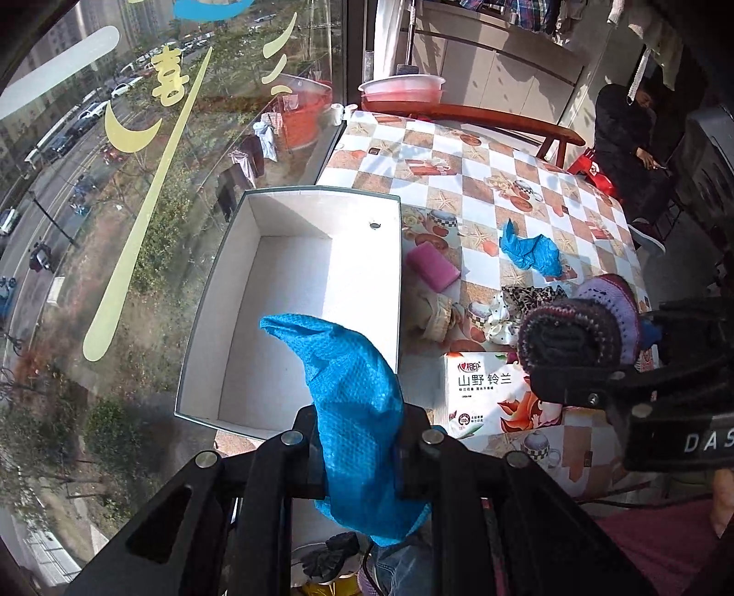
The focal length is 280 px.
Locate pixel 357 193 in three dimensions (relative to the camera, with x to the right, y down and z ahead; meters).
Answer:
(-0.003, -0.148, 0.326)

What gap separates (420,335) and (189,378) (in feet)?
0.894

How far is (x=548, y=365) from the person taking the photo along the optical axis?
0.345 ft

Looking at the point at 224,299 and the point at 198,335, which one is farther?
the point at 224,299

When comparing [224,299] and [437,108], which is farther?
[437,108]

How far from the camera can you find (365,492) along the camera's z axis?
6.4 centimetres

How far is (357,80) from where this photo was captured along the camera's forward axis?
977 mm

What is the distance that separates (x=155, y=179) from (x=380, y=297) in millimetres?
317

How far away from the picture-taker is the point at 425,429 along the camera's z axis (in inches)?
3.35

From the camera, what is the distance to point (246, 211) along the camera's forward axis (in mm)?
332

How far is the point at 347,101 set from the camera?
108.3 cm

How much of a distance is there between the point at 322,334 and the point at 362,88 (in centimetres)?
128.9

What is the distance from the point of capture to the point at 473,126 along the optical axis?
4.945ft

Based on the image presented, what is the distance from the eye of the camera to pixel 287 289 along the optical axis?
14.61 inches

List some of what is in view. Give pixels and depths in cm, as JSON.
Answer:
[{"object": "tissue pack", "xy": [491, 389], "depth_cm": 26.3}, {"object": "blue shoe cover", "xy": [343, 389], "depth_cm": 8.1}, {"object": "open white box", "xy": [293, 302], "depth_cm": 36.4}]

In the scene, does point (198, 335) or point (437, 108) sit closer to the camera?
point (198, 335)

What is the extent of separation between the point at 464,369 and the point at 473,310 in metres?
0.126

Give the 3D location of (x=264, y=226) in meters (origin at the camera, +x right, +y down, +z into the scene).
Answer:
(-0.140, -0.127, 0.385)
